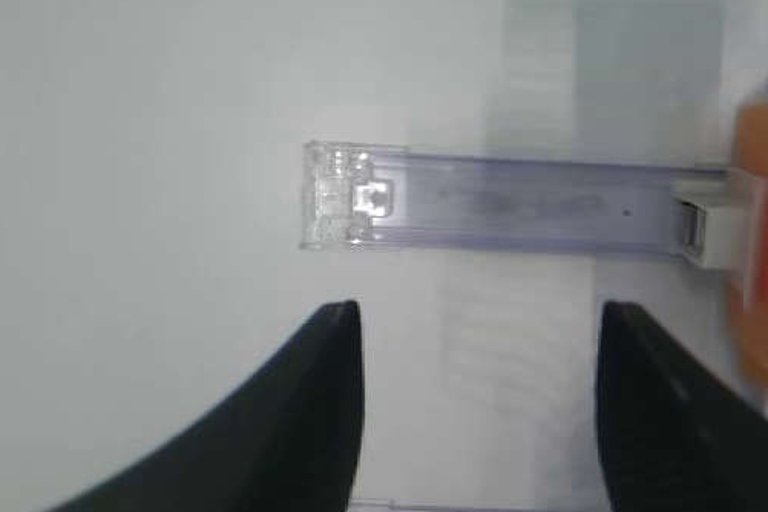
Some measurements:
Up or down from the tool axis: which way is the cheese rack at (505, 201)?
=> You'd move down.
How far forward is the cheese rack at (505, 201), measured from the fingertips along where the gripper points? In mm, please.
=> Estimated 151 mm.
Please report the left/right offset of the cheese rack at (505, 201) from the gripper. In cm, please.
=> Around 1.2 cm to the right.
